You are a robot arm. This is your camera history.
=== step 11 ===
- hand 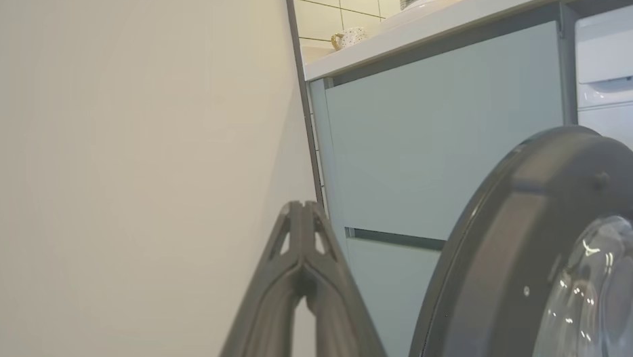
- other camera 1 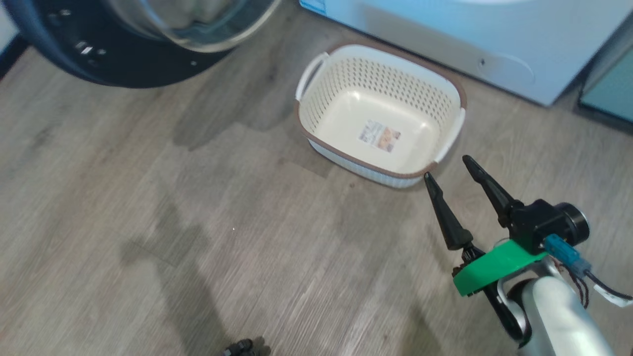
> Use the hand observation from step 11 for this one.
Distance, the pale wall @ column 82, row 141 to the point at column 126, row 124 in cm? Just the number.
8.2
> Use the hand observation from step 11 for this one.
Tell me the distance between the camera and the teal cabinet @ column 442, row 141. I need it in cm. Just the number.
65.7
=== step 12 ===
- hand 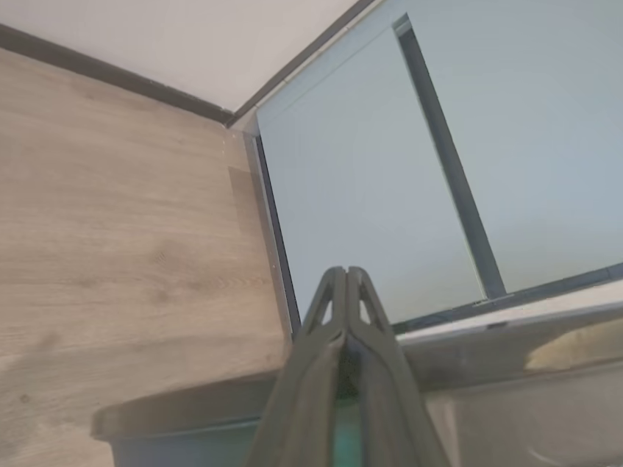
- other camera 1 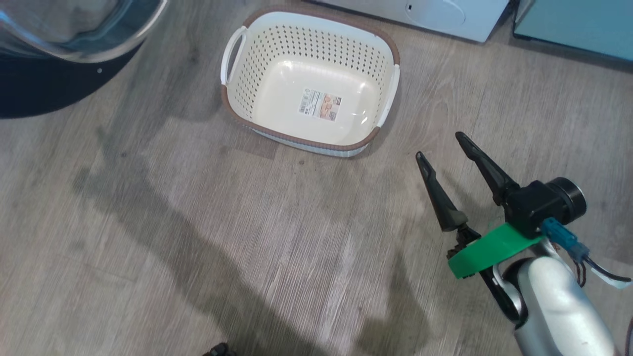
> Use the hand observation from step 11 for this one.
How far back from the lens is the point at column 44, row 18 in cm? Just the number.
53.2
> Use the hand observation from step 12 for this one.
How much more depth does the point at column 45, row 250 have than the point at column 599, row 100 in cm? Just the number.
18.5
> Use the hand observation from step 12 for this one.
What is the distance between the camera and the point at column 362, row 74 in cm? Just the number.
67.5
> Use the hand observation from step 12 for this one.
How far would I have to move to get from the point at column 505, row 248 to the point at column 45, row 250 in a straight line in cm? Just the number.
67.6
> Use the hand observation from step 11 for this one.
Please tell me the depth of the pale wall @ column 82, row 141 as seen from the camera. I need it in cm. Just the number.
59.6
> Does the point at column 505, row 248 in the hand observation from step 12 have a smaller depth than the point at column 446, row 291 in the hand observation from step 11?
no
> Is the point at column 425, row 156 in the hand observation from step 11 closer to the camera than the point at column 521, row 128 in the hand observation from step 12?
no
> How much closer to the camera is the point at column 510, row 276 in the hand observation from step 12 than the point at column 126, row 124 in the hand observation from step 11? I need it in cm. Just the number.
18.1
